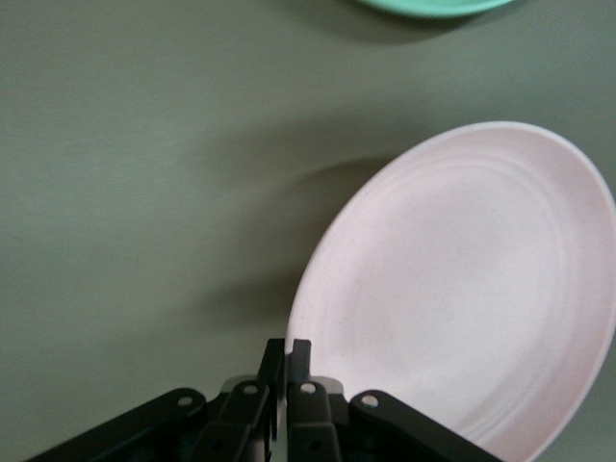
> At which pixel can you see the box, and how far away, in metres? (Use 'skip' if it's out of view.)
skip
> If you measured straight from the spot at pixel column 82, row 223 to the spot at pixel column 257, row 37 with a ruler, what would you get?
Roughly 0.133m.
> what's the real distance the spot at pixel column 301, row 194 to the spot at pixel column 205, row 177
Roughly 0.052m.
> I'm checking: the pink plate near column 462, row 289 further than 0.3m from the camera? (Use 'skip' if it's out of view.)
Nope.
